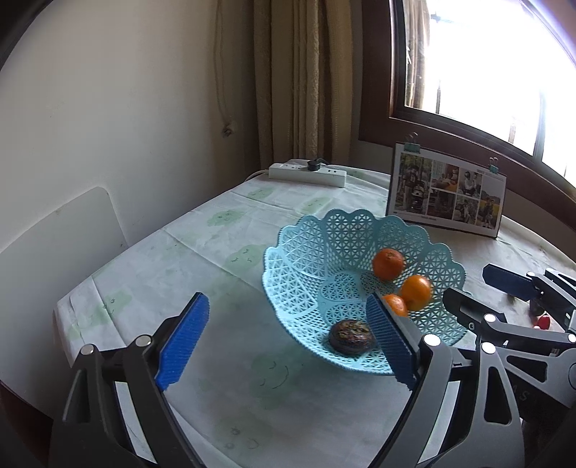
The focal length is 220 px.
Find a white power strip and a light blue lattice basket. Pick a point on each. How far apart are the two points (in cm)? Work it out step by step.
White power strip: pixel (334, 178), depth ≈ 48.8 cm
Light blue lattice basket: pixel (319, 280), depth ≈ 25.2 cm
Gap in the image plane ≈ 19.8 cm
Depth gap = 48.8 − 25.2 = 23.6 cm
Distance = √(gap in the image plane² + depth gap²) = √(19.8² + 23.6²) = 30.8 cm
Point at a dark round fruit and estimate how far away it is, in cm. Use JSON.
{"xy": [351, 337], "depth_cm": 16.0}
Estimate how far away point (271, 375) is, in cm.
16.0
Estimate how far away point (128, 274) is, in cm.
25.1
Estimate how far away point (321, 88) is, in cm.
63.8
